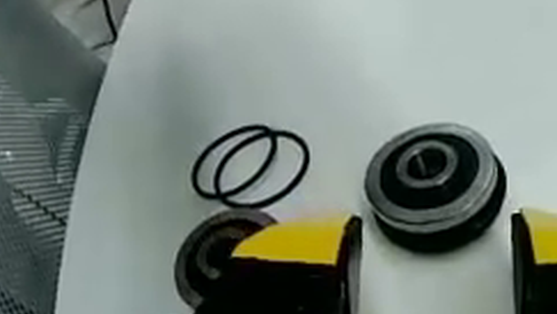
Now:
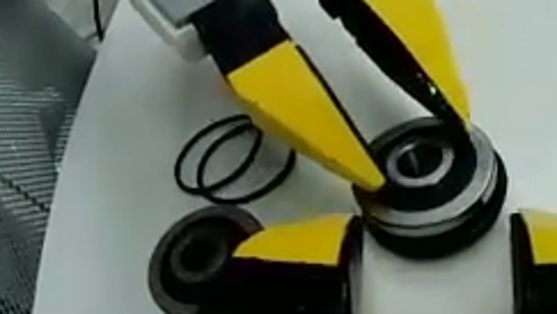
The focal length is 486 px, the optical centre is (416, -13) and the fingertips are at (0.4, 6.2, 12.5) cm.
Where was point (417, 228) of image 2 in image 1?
[422, 225]
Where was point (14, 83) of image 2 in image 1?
[25, 92]
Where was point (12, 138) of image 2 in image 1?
[24, 146]
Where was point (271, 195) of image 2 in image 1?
[287, 199]
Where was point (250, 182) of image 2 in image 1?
[268, 186]
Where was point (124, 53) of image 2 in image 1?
[137, 60]
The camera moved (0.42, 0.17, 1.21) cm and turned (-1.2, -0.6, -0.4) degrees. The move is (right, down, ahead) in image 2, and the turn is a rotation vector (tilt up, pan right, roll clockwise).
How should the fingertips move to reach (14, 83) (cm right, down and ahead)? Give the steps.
Same point in image 1: (25, 92)
Lens distortion: too large to triangulate
Depth ~ 21.8 cm
Right of the camera ~ -24.7 cm
Down from the camera ~ 5.9 cm
Offset = (right, down, depth) - fingertips = (-24.7, 5.9, 21.8) - (0.4, 6.2, 12.5) = (-25.1, -0.3, 9.3) cm
Would the fingertips close on that exact spot? no
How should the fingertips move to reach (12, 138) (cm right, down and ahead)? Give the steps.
Same point in image 1: (24, 146)
Lens distortion: too large to triangulate
Depth ~ 19.2 cm
Right of the camera ~ -22.7 cm
Down from the camera ~ 8.5 cm
Offset = (right, down, depth) - fingertips = (-22.7, 8.5, 19.2) - (0.4, 6.2, 12.5) = (-23.1, 2.3, 6.7) cm
Would the fingertips close on that exact spot? no
